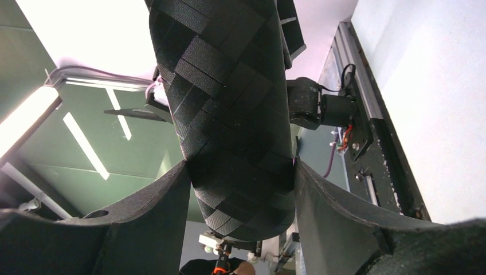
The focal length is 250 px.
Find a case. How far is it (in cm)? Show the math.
Position in the image: (230, 114)
Opposite edges: (174, 124), (288, 109)
Apparent span = √((288 - 174)² + (124 - 109)²) = 115 px
Actual span ≈ 5.8 cm
Distance from the camera = focal length × actual span / apparent span = 250 × 5.8 / 115 = 12.6 cm
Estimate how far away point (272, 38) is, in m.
0.11
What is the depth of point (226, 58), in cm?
11.0
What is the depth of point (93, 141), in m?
2.01
